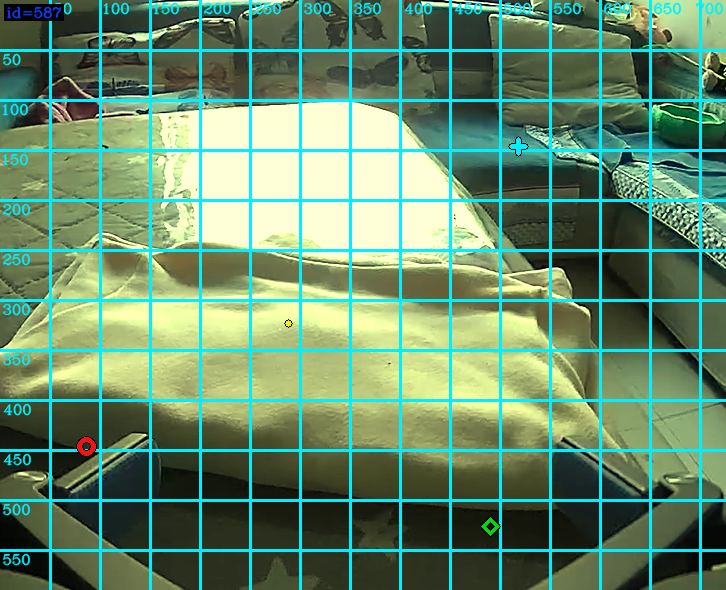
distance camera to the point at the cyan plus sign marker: 1729 millimetres.
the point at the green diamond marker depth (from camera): 207 millimetres.
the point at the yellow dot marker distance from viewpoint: 266 millimetres.
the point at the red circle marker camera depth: 213 millimetres.
